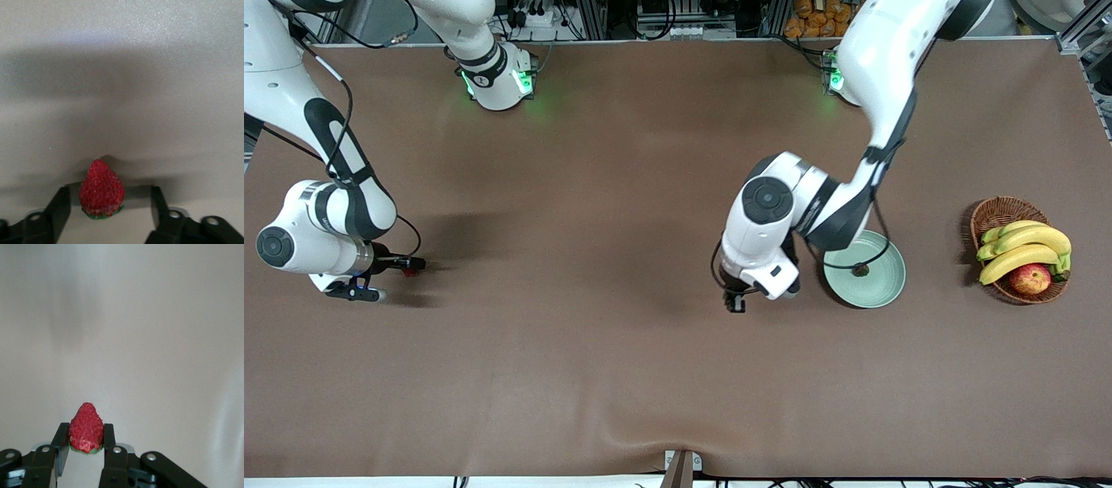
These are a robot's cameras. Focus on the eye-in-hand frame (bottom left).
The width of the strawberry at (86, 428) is 26 mm.
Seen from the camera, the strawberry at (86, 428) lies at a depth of 140 mm.
